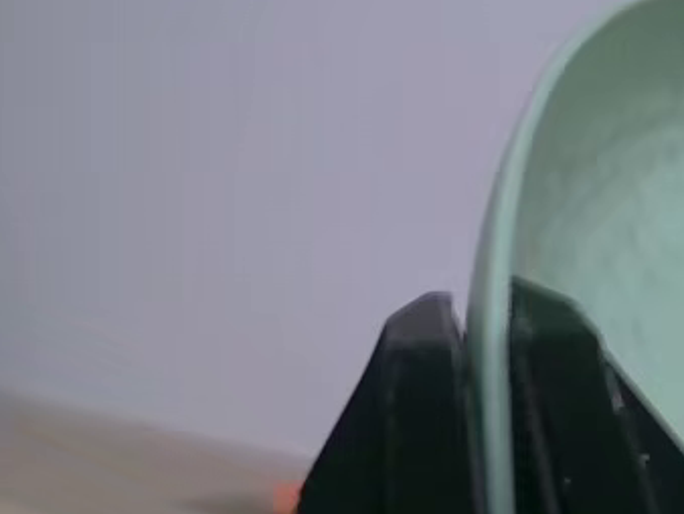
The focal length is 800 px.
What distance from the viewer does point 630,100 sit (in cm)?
13.1

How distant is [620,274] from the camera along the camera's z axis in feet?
0.42

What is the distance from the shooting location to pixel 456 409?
6.8 centimetres

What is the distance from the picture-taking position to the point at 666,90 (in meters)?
0.14

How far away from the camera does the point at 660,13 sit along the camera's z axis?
0.13 m

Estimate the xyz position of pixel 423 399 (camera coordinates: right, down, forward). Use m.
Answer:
(0.007, 0.012, 0.069)

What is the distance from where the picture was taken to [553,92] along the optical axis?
0.351 feet

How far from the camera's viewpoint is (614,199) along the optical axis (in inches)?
5.10

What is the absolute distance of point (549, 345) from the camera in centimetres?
7.2

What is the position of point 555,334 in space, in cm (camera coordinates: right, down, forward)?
(2.0, 0.7, 7.4)

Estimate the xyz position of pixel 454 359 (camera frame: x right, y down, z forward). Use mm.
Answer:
(10, 9, 72)

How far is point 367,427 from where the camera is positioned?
0.07 metres
